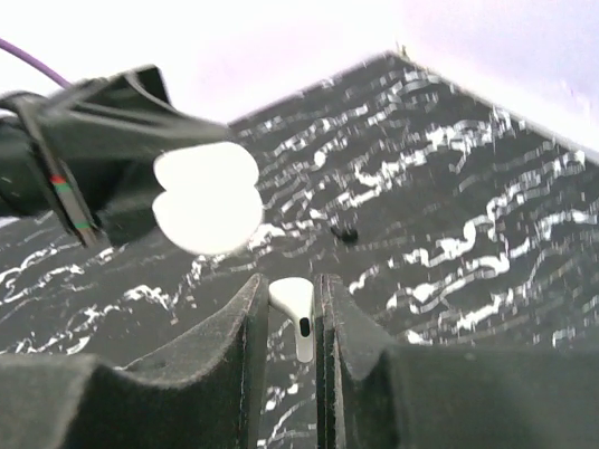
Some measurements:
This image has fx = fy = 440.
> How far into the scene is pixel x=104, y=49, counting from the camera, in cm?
59
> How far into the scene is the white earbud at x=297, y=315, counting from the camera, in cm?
15
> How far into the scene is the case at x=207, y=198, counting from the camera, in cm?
21
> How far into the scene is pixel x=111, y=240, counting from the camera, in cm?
24
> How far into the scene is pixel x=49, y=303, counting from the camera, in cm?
50
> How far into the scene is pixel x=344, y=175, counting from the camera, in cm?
54
